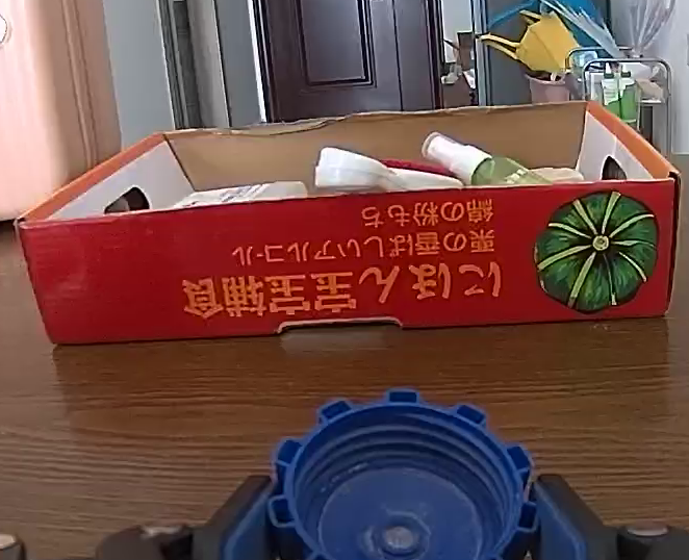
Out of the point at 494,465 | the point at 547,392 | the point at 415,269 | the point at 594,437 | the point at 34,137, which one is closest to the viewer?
the point at 494,465

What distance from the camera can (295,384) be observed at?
1.098 feet

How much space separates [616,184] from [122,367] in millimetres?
249

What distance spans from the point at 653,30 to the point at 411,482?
2325mm

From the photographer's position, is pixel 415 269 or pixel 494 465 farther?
pixel 415 269

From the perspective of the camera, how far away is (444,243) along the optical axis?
0.35m

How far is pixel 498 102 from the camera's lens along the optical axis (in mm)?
3080

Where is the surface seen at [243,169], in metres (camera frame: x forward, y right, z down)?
(0.581, -0.077, -0.084)

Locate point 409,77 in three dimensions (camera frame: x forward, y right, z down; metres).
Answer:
(4.761, 0.397, -1.275)

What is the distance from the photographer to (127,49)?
313.1cm

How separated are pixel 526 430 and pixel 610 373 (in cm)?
5.8

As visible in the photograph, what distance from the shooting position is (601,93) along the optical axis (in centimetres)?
189.8

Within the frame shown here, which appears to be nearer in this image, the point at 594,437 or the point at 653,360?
the point at 594,437

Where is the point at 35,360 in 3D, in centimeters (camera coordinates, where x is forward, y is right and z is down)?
(39.0, -16.5, 4.1)

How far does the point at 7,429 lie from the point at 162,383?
76 mm

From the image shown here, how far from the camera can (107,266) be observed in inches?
14.73

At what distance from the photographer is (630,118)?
1.88 metres

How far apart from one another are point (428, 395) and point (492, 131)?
0.29 m

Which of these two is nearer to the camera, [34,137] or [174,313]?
[174,313]

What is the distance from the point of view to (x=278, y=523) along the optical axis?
127 mm

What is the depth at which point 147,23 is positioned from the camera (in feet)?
10.99

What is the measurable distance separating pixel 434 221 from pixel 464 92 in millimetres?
3898

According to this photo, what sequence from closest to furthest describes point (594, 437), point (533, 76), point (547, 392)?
point (594, 437) < point (547, 392) < point (533, 76)
